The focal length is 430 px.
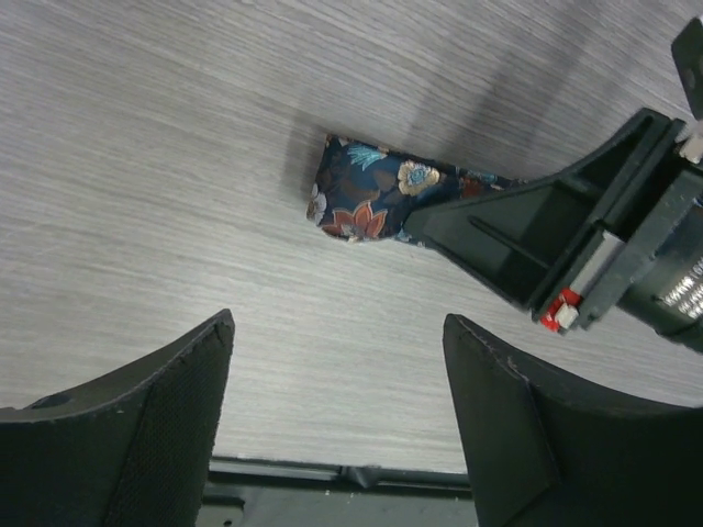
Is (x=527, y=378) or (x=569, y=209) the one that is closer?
(x=527, y=378)

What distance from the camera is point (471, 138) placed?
0.26 meters

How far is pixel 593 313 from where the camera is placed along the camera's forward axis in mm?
181

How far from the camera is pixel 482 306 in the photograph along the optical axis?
315mm

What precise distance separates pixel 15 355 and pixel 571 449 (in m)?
0.27

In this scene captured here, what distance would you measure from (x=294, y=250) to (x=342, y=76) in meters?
0.10

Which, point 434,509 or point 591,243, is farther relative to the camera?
point 434,509

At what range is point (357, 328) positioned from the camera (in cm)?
29.0

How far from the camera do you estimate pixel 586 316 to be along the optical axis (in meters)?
0.18

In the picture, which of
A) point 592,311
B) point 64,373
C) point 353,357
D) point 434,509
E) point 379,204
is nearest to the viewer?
point 592,311

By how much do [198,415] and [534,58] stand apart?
26.4 cm

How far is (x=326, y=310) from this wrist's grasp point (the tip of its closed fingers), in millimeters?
129

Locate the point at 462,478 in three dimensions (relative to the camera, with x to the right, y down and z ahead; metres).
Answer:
(0.099, 0.190, 0.384)

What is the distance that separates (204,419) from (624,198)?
0.18 meters

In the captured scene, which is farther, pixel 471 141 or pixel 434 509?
pixel 434 509

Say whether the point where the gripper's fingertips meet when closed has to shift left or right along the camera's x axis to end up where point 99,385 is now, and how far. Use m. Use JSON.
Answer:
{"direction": "left", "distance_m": 0.046}

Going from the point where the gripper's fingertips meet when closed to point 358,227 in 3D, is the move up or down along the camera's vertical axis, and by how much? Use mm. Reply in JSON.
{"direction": "up", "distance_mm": 37}

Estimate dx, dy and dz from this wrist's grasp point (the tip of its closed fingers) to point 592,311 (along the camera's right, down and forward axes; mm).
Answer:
(105, 1, 31)

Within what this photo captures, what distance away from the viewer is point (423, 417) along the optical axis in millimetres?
339

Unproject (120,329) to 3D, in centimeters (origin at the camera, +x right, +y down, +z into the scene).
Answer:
(-13.1, 3.6, 24.2)

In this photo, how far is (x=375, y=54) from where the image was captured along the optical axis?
0.750 ft

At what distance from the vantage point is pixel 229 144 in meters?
0.22

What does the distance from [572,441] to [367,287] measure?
0.703 ft

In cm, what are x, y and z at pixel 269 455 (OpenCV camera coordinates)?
(-5.9, 13.5, 30.7)

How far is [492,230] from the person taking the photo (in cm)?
21.5

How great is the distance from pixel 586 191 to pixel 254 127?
6.44 inches

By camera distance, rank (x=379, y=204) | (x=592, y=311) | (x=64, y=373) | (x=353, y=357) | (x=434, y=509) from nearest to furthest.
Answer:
(x=592, y=311) < (x=379, y=204) < (x=64, y=373) < (x=353, y=357) < (x=434, y=509)
